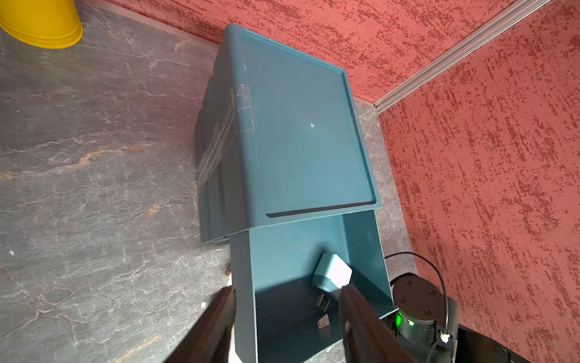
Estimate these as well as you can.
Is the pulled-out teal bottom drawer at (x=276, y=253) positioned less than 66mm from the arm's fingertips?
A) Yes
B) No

B

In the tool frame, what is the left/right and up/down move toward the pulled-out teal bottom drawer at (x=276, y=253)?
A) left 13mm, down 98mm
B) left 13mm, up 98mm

A

